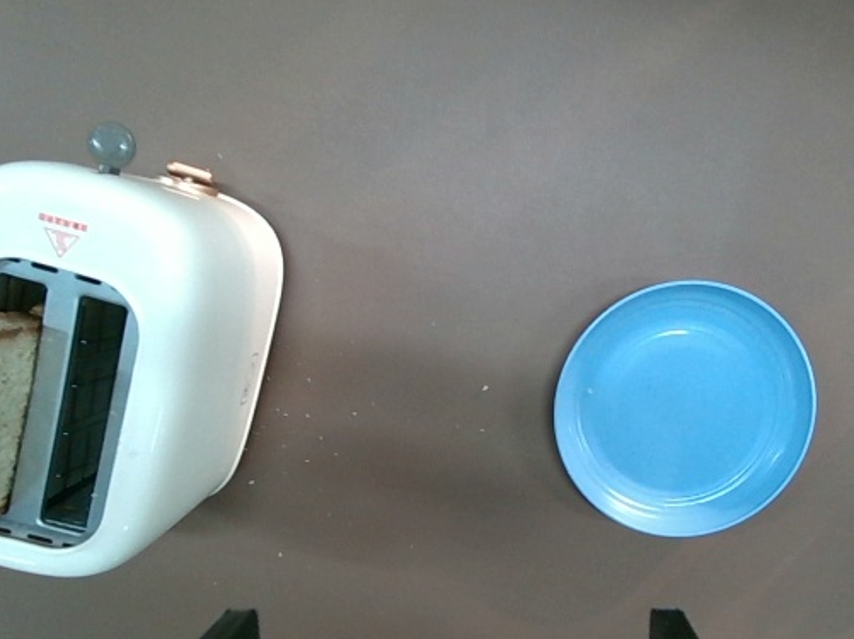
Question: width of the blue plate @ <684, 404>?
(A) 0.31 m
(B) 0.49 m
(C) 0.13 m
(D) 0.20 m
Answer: (D)

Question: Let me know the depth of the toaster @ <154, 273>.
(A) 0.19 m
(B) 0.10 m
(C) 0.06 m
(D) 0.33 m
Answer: (D)

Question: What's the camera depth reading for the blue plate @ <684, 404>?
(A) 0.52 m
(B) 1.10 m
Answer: (A)

